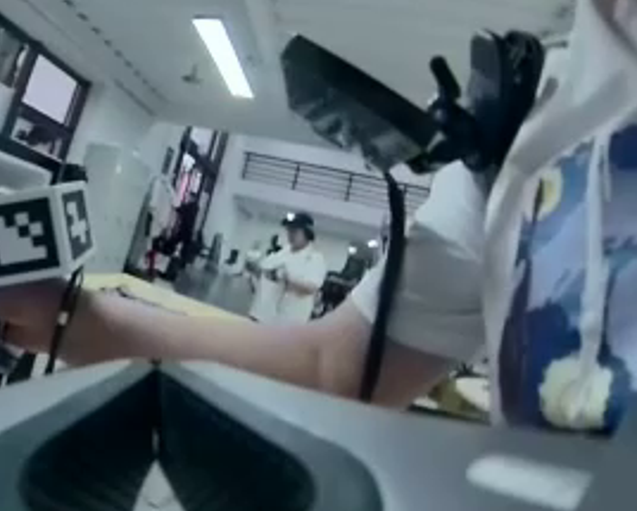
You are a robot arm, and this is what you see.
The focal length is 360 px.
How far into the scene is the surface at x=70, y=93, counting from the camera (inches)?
105.6
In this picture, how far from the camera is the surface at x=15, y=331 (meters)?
0.204
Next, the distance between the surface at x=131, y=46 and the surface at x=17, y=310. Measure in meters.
3.323
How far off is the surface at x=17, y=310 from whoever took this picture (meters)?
0.195
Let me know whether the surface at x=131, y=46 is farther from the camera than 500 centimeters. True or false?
false
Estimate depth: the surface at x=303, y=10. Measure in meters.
2.006
